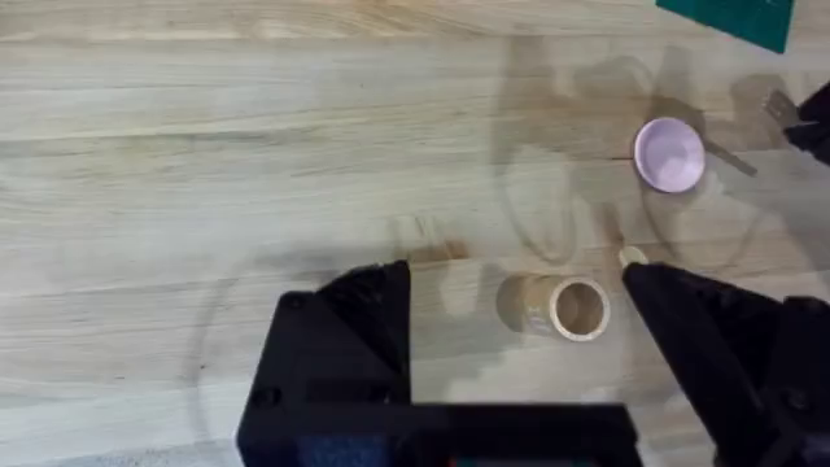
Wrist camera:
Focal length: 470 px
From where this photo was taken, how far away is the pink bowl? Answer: 498 mm
